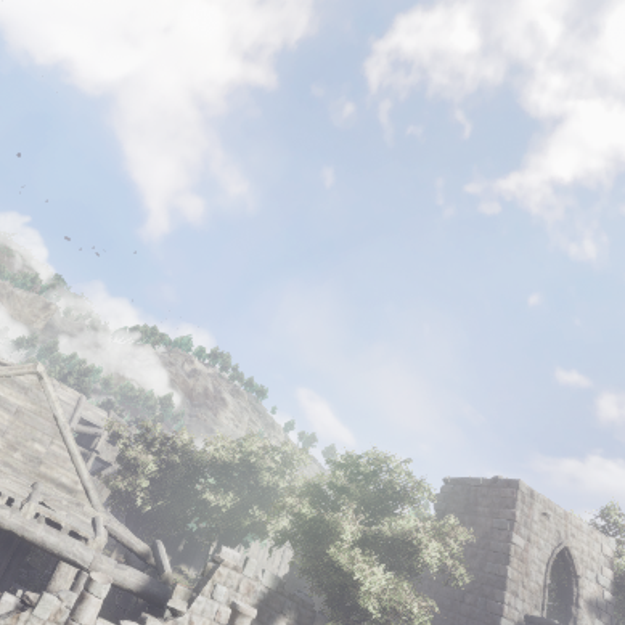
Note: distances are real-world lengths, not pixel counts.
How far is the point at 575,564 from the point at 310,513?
40.9ft

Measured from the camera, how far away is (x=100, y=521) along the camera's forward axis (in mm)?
17060

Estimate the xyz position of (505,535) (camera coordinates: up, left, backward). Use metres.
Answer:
(-8.67, -7.43, -23.02)

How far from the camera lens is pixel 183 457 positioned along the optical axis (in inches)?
1233

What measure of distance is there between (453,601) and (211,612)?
12438 mm

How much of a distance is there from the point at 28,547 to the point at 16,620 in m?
4.66

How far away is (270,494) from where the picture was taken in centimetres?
3034

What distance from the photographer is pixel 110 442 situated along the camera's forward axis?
4300 centimetres

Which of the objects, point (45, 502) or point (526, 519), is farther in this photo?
point (526, 519)

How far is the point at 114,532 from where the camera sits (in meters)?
17.9

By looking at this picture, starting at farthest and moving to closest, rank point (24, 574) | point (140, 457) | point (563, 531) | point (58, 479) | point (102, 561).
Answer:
point (140, 457) > point (563, 531) > point (24, 574) > point (58, 479) > point (102, 561)

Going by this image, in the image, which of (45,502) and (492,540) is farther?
(492,540)

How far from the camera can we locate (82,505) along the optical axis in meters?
17.1

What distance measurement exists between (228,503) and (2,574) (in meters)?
13.2

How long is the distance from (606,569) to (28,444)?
24062mm

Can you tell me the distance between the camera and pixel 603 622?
24276mm

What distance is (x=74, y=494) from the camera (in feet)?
57.4

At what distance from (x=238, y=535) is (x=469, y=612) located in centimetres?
1191

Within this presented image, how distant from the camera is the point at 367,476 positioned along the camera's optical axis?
63.9 ft

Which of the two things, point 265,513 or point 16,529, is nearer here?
point 16,529

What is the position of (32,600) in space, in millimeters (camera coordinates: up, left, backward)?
(-6760, 6768, -12664)

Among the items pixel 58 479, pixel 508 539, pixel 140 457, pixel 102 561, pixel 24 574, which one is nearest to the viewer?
pixel 102 561

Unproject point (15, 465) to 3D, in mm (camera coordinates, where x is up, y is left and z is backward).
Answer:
(-4952, 9898, -16806)
